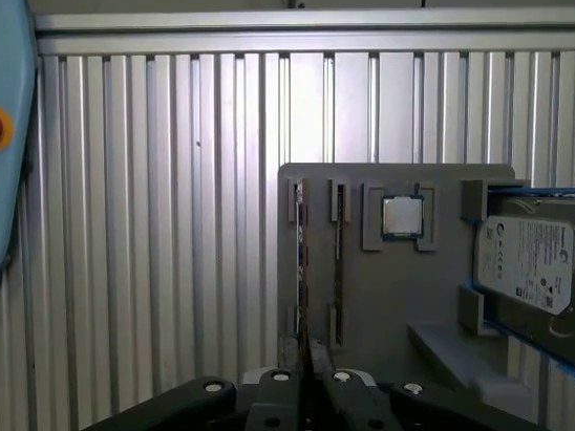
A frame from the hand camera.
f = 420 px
If you stretched a string from the small square silver chip at pixel column 403, row 216 straight to the spot at column 192, row 141, how long would it be?
A) 54 cm
B) 33 cm
C) 12 cm
D) 19 cm
=> D)
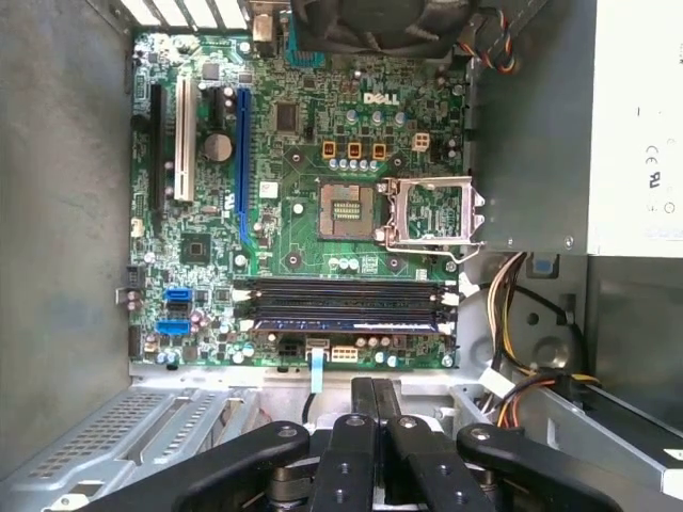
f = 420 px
If you stretched a string from the green motherboard at pixel column 299, row 203 straight to the spot at column 288, row 53, how long would it be?
A) 22 cm
B) 11 cm
=> B)
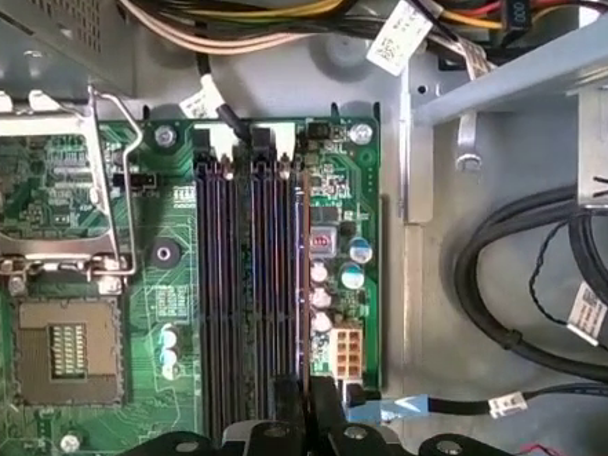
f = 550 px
If you stretched a string from the spot at column 462, row 7 straight to the empty processor socket at pixel column 66, row 349, how long would it be?
A) 18 cm
B) 11 cm
=> A)
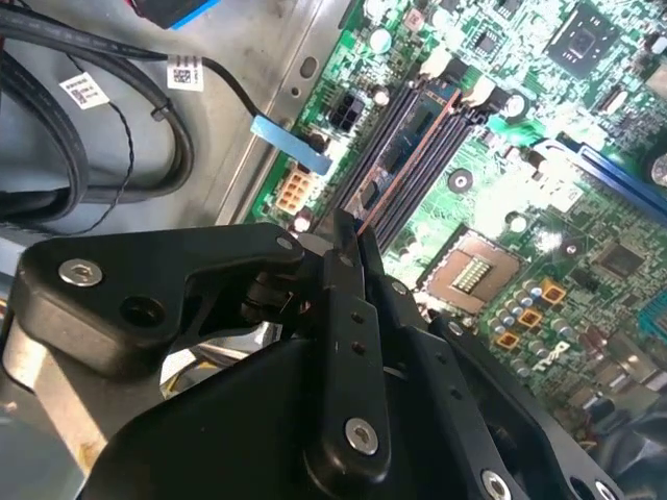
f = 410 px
If you stretched a string from the ram at pixel column 412, row 146 straight to the motherboard at pixel column 542, row 208, how long would it be?
A) 15 cm
B) 8 cm
=> B)
